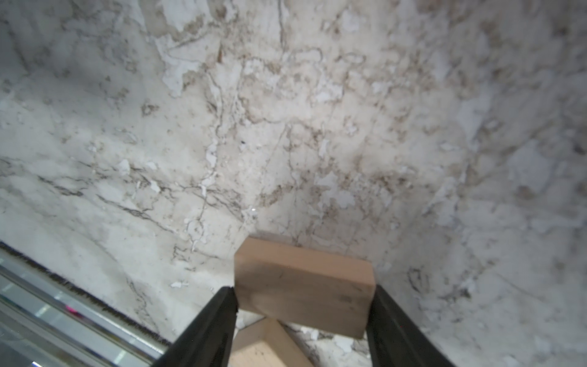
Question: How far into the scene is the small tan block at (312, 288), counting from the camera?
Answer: 8.3 cm

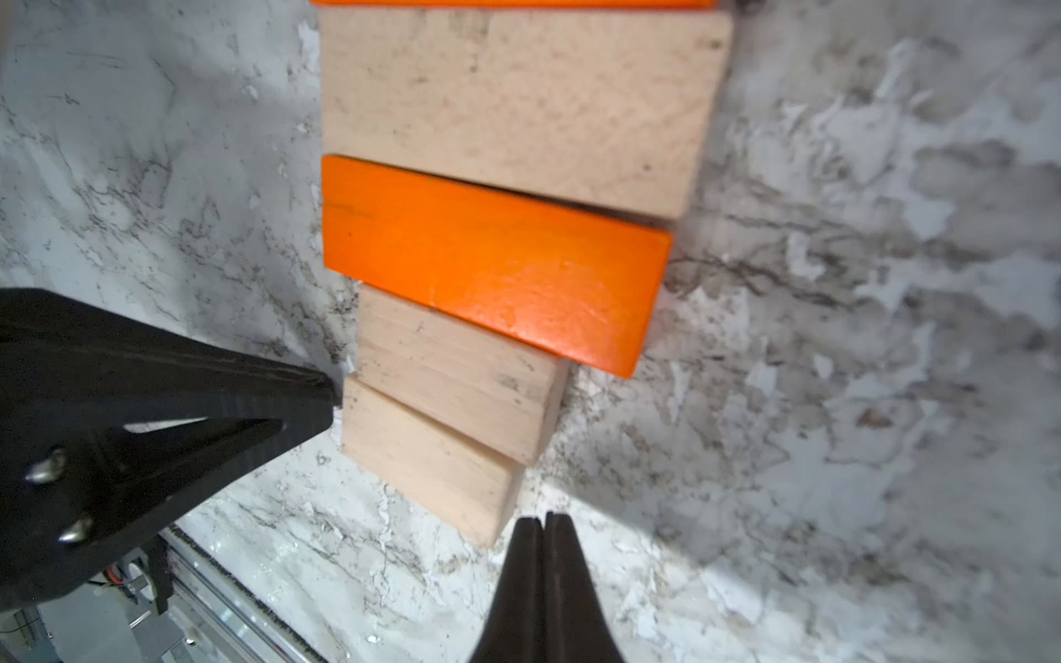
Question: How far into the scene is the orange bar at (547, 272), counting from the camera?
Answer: 7.8 cm

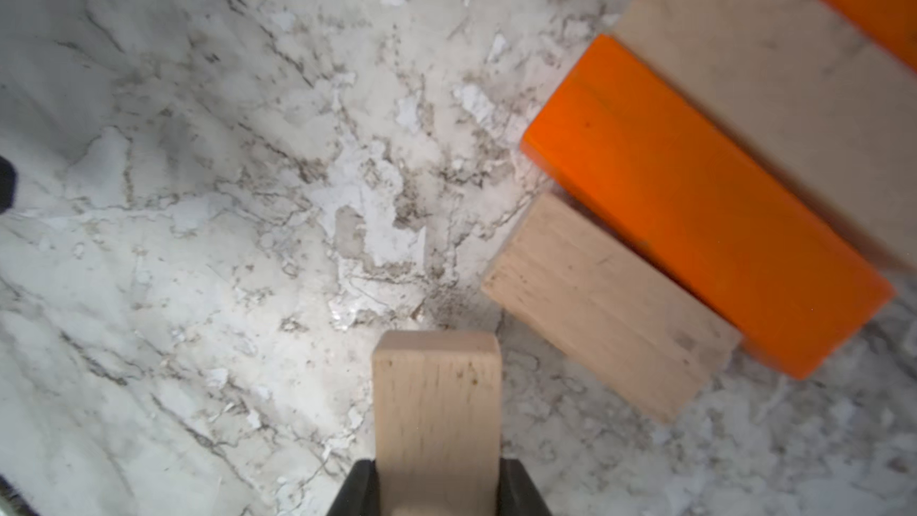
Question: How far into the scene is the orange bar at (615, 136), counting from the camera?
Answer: 8.6 cm

